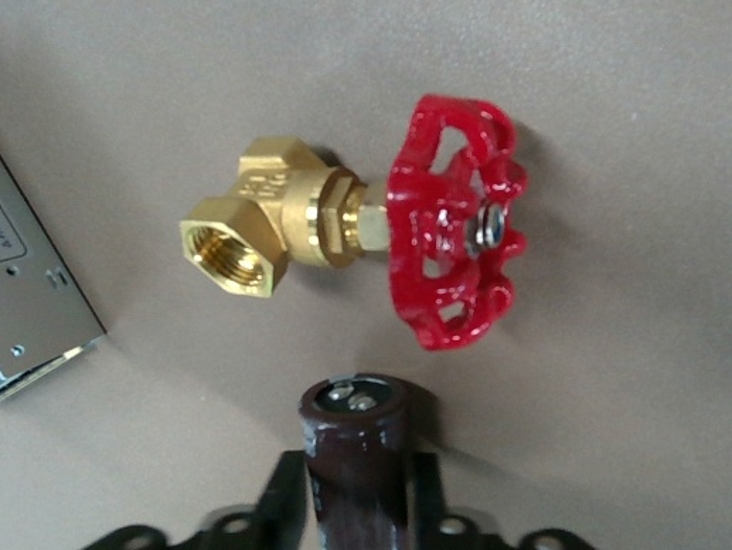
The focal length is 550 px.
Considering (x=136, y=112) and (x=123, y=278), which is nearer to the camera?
(x=136, y=112)

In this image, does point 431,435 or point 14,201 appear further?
point 14,201

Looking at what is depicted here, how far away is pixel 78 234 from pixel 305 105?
10.0 cm

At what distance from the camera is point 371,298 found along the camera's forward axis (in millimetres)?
153

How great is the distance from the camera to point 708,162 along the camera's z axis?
112 millimetres

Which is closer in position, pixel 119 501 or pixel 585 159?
pixel 585 159

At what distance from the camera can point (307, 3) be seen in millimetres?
138

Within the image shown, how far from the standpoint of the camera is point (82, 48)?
6.72 inches

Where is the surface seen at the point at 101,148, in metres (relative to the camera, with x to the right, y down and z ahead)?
(-0.084, -0.040, 0.178)

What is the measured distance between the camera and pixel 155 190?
6.87 inches

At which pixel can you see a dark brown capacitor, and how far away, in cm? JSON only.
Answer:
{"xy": [356, 503], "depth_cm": 14.0}

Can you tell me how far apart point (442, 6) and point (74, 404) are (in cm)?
20.0

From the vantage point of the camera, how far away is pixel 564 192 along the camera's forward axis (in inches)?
4.92

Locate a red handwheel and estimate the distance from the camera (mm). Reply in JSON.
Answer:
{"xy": [401, 226], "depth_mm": 91}

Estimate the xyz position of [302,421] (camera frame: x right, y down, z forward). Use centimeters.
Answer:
(-1.7, 3.8, 14.3)

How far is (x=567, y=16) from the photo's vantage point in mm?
116

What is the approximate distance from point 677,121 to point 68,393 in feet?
0.748

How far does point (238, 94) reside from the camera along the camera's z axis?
0.153 meters

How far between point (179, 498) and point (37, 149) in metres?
0.136
